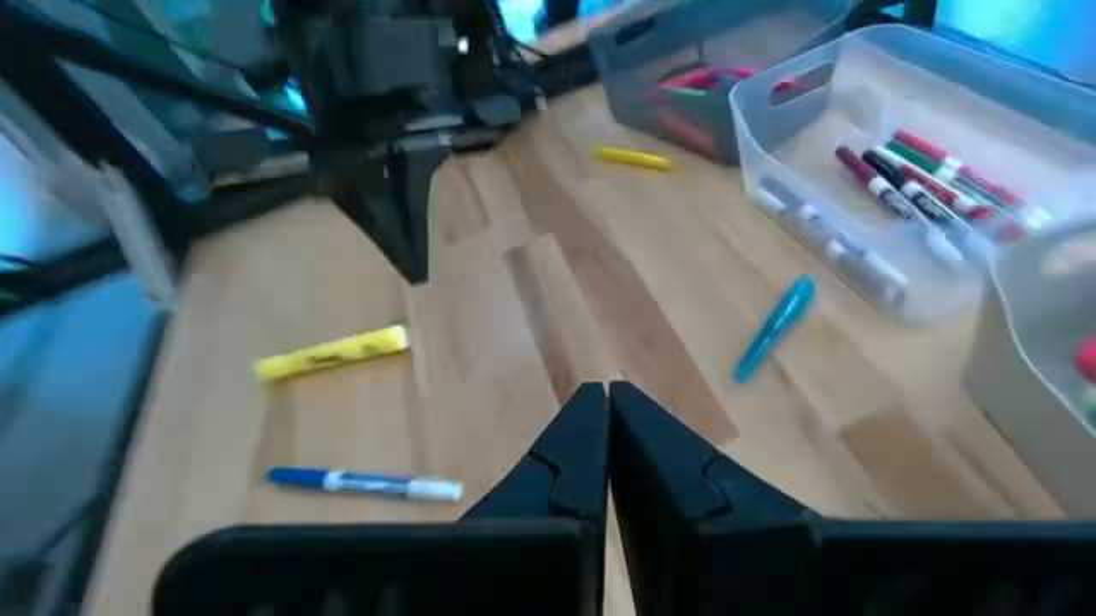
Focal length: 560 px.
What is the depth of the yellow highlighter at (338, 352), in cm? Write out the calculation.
True span ~ 12.1 cm
Endpoints: (258, 373), (407, 335)
Span in the image = sqrt((407 - 258)**2 + (373 - 335)**2) = 154 px
Distance from the camera = focal length * true span / span in the image = 560 * 12.1 / 154 = 44.0 cm
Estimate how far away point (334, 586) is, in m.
0.036
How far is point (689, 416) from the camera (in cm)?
31.9
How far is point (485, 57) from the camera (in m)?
0.581
